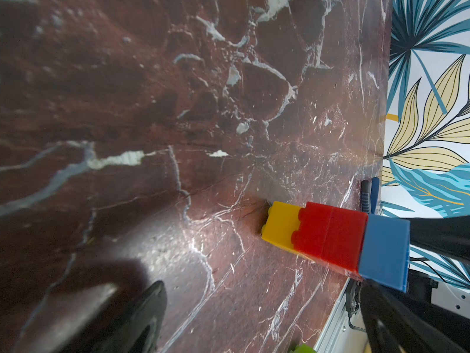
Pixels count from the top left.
How far are the pincers' tips from the yellow brick at column 282, row 223 in centimeters?
Answer:
The distance separating the yellow brick at column 282, row 223 from the fingertips is 6.4 centimeters.
How far left/right, up/down and in/out from the fingertips is the blue block at column 384, row 256 in centimeters?
Answer:
The end effector reaches the blue block at column 384, row 256 with its fingertips after moving 6.2 centimeters to the right, 0.8 centimeters up and 1.1 centimeters forward.
